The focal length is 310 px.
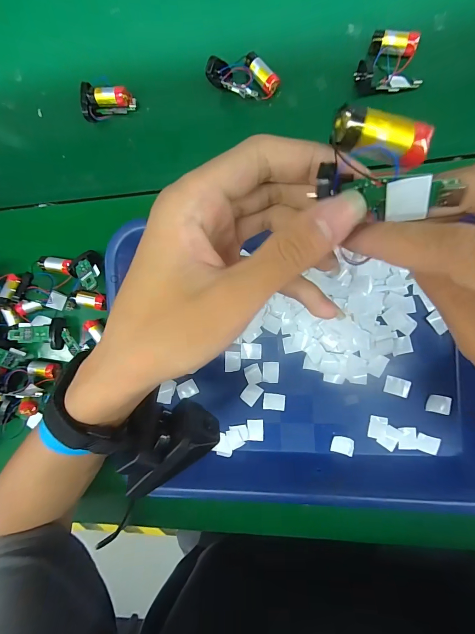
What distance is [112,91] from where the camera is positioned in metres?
0.296

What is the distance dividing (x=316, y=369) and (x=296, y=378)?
0.020 meters

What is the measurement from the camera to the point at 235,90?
27.1cm

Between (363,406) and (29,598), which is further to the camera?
(363,406)

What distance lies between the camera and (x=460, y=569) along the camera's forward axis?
26.8 centimetres

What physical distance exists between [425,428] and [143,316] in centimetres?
27.2

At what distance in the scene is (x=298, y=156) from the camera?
12.7 centimetres

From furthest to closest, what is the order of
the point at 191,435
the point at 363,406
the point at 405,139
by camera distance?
the point at 363,406 > the point at 191,435 > the point at 405,139

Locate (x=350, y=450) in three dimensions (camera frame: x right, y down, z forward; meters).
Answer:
(0.103, 0.122, 0.281)

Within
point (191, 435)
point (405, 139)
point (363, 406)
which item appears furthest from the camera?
point (363, 406)

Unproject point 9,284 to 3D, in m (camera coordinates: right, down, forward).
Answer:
(-0.233, -0.033, 0.314)

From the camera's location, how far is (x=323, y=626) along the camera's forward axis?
23.9 cm

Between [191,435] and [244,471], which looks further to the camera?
[244,471]

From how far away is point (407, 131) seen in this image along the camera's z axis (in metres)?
0.116

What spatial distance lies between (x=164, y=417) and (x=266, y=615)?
200 mm

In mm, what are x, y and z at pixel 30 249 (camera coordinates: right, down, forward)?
(-253, -83, 378)

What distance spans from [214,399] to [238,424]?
1.34 inches

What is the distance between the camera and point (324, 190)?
11.9 cm

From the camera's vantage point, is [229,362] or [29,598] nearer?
[29,598]

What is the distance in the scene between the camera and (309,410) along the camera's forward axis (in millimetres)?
289

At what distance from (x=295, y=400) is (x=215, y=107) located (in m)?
0.296

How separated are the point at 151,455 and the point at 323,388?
171 millimetres

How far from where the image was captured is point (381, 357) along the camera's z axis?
27.6 cm
